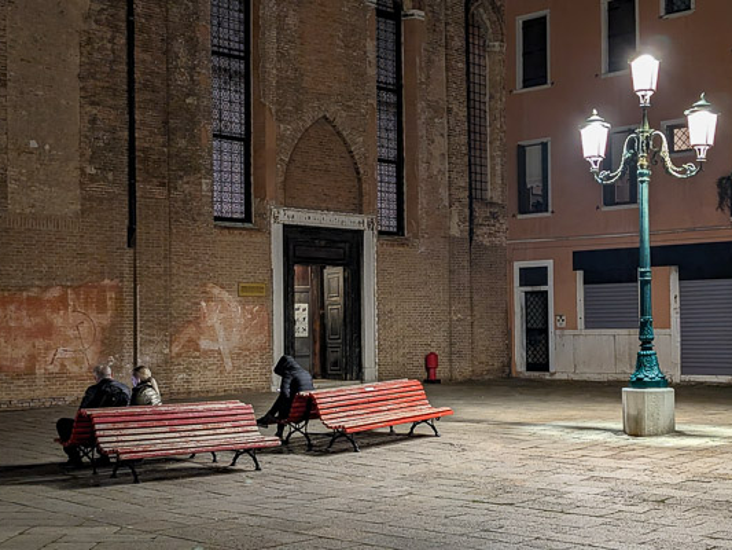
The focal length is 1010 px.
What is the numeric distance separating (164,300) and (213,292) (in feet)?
3.69

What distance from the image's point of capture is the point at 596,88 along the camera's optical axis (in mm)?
24765

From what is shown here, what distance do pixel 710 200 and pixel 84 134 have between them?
44.9ft

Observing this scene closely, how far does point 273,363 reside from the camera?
69.0ft

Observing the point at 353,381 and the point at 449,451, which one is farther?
the point at 353,381

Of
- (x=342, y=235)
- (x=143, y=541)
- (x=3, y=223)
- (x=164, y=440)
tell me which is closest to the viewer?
(x=143, y=541)

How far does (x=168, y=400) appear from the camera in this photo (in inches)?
752

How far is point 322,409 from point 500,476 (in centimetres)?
267

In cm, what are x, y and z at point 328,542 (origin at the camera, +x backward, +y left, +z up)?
(-720, 26, -190)

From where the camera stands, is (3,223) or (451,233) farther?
(451,233)

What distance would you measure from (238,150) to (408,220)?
4.83m

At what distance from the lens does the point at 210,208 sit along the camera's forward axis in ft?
66.2

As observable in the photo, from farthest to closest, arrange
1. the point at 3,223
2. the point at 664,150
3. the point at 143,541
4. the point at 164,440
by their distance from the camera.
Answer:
1. the point at 3,223
2. the point at 664,150
3. the point at 164,440
4. the point at 143,541

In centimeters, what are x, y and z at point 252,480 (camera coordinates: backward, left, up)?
(-1022, 115, -207)

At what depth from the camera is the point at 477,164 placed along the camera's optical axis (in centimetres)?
2560

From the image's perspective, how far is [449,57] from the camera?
81.7 feet

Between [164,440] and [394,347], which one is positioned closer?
[164,440]

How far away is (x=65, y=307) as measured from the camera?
59.7ft

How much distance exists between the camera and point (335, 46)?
2254 cm

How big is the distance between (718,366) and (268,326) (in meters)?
10.2

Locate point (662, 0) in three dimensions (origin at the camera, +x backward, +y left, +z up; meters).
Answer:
(-23.71, -6.99, 6.46)

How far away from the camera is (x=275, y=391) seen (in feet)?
69.2

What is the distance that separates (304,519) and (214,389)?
12.2 metres
